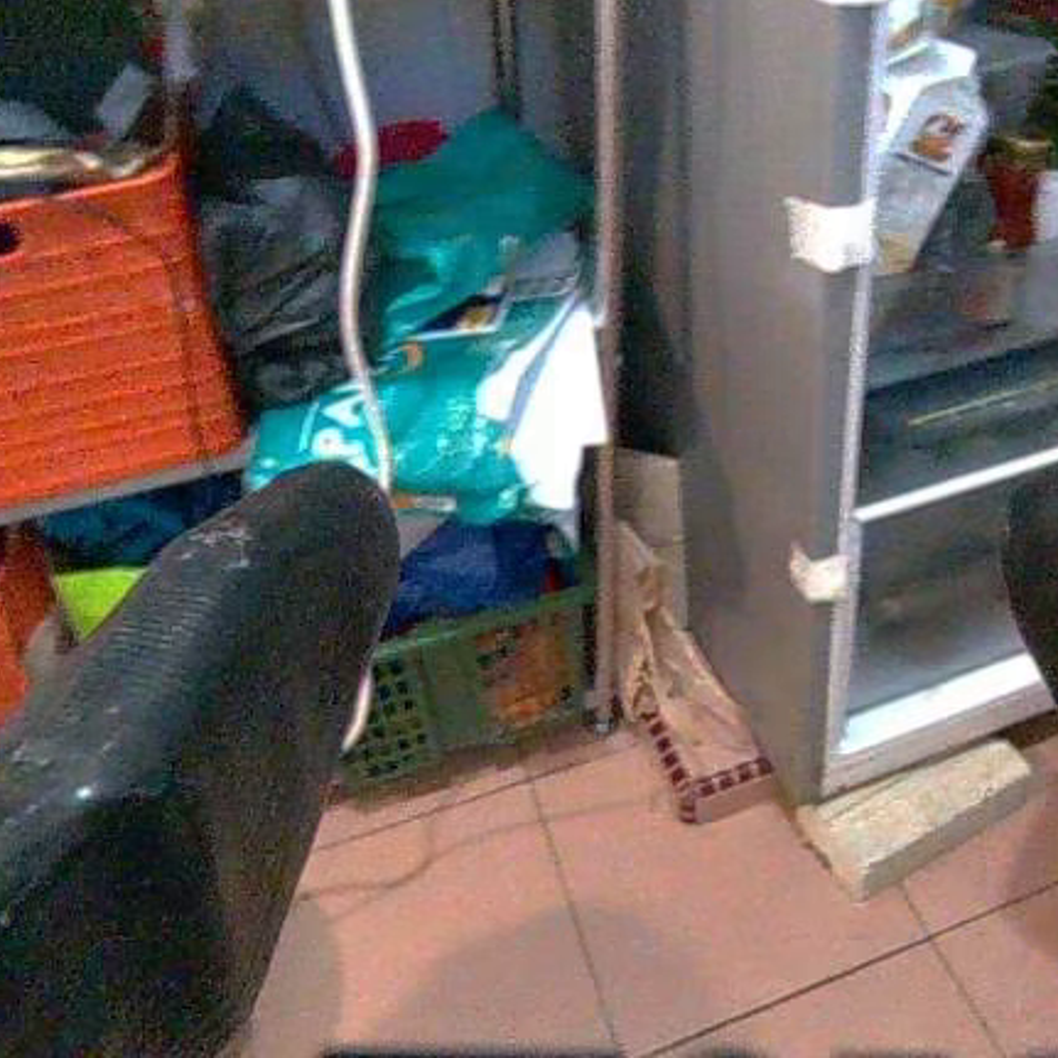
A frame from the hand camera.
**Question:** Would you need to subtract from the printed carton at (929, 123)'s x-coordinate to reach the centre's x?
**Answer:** yes

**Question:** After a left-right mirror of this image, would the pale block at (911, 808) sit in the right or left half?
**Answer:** left

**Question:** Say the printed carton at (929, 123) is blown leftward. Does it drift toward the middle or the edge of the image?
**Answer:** the middle

